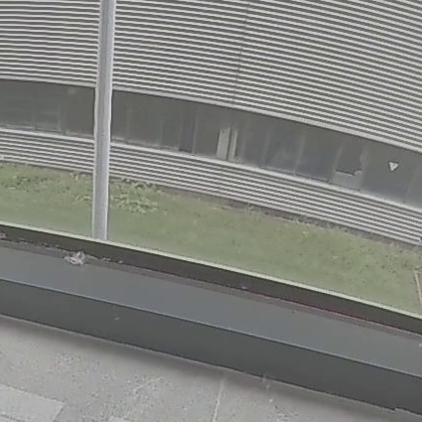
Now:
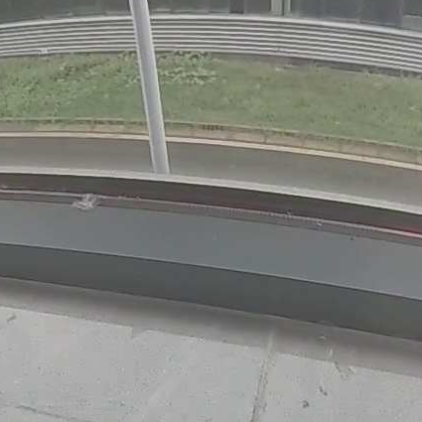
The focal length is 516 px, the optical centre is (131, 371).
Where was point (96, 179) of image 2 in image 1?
[86, 241]
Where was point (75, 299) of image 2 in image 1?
[55, 337]
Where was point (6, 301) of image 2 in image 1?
out of view
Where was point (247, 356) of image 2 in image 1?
[202, 395]
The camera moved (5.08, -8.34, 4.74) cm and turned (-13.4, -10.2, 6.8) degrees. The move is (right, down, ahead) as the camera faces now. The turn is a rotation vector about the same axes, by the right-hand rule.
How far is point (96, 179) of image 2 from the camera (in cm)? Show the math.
Match in image 1: (86, 241)
Lens distortion: too large to triangulate
Depth by eye ≈ 43.4 cm
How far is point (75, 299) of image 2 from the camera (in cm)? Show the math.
Match in image 1: (55, 337)
Lens distortion: small
Corrected for the turn = (55, 337) rotated by (13.4, 10.2, -6.8) degrees = (135, 217)
Parallax in y = 217 - 299 = -82 px
Pixels from centre = 217 - 371 = -154 px
Depth = (focal length * move down - pixels from centre * move ahead) / parallax = (516 * (-8.34) - (-154) * 4.74) / (-82) = (-4303.44 - (-729.96)) / (-82) = -3573.48 / (-82) = 43.6 cm
